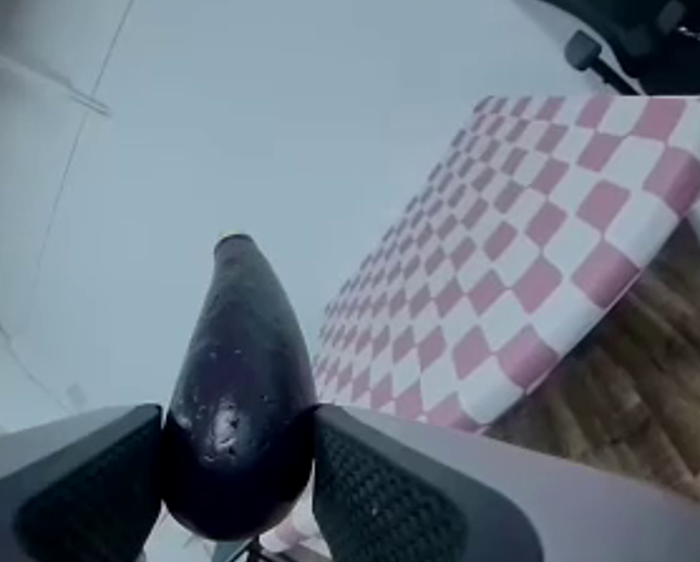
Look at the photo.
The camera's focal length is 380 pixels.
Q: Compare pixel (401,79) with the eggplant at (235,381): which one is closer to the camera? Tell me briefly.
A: I'd say the eggplant at (235,381).
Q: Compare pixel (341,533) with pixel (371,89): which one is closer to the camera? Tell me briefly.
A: I'd say pixel (341,533).
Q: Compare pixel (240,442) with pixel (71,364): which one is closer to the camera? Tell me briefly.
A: I'd say pixel (240,442).
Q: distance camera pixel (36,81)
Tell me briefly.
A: Estimated at 116.3 cm.
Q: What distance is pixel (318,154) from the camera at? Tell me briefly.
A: 134.7 cm from the camera.
